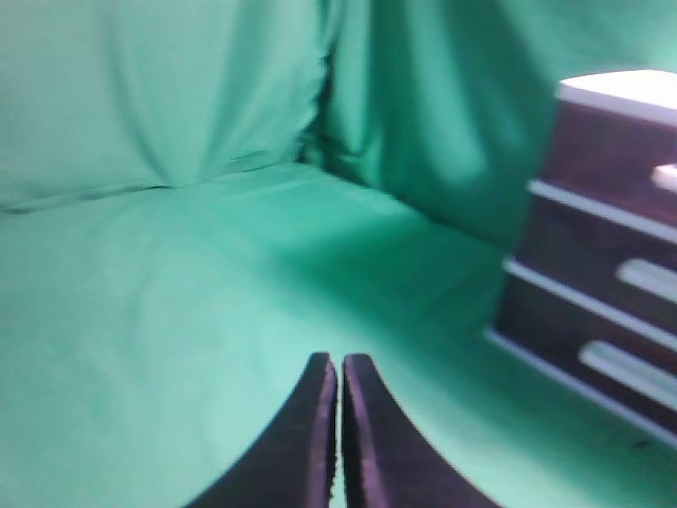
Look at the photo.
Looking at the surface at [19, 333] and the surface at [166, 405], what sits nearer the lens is the surface at [166, 405].
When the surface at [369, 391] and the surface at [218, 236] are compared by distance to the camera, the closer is the surface at [369, 391].
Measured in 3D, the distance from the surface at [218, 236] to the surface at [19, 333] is twenty-nine centimetres.
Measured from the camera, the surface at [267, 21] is eighty-seven centimetres away.
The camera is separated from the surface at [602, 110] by forty-seven centimetres.
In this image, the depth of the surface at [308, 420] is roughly eight centimetres.
